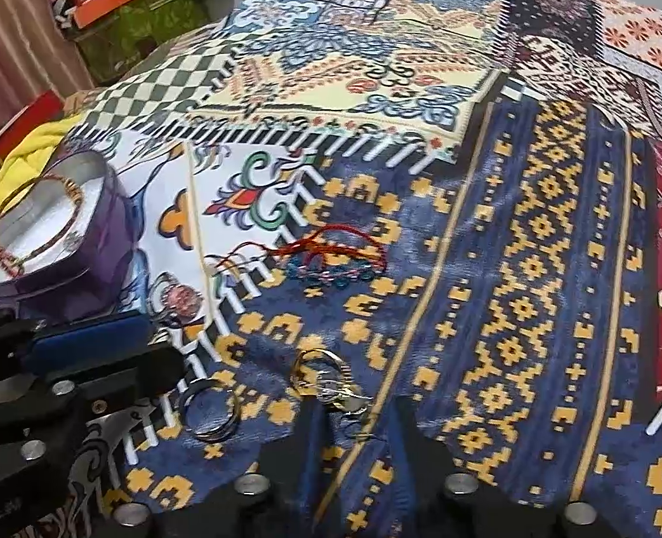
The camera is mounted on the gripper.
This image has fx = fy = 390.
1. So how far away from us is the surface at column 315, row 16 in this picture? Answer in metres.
0.485 m.
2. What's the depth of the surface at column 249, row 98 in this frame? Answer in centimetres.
20.9 cm.
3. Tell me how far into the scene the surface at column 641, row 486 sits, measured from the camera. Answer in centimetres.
6.2 cm.
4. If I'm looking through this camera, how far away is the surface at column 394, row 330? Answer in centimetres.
13.0 cm.
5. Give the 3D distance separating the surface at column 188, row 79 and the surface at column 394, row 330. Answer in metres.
0.240 m.
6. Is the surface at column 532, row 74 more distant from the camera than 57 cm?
No.
